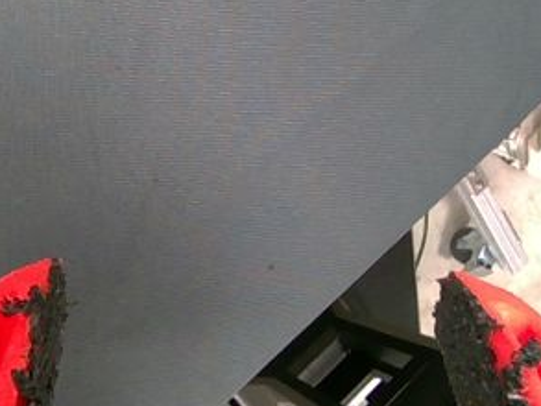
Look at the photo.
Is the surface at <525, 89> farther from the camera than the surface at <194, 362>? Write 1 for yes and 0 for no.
1

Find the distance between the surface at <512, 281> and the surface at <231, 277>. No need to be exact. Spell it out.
one hundred twenty-seven centimetres

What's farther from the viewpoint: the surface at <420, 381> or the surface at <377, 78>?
the surface at <420, 381>

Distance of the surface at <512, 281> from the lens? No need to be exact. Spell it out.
one hundred forty-two centimetres

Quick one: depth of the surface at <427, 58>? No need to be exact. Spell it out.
twenty-seven centimetres

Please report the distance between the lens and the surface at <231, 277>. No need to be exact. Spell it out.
twenty-five centimetres

